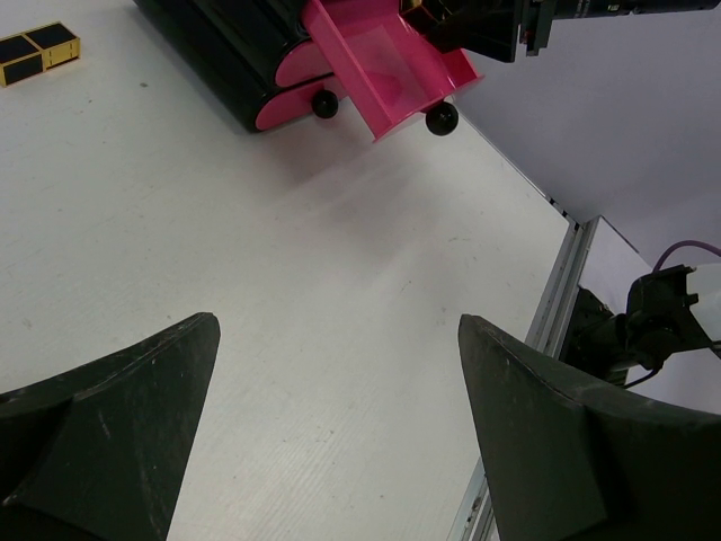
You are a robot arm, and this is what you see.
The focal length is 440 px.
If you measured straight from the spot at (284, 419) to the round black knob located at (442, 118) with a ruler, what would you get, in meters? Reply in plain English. distance from the spot at (284, 419) to the round black knob located at (442, 118) is roughly 0.300m
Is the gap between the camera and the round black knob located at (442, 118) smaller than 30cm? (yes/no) no
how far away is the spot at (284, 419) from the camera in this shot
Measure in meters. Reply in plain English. From the viewpoint of this photo, the spot at (284, 419) is 0.348m away.
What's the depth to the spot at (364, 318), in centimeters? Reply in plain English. The z-distance from the camera to the spot at (364, 318) is 42.7cm.
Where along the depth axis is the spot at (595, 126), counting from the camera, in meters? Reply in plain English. The depth of the spot at (595, 126) is 0.665m.
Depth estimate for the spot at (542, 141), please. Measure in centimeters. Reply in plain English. In this image, the depth of the spot at (542, 141) is roughly 71.6cm.
